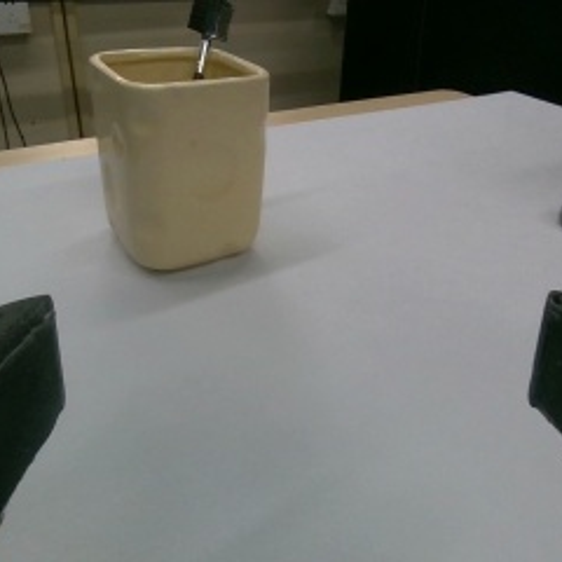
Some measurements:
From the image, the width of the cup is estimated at 3.6 in.
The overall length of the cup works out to 5.3 in.
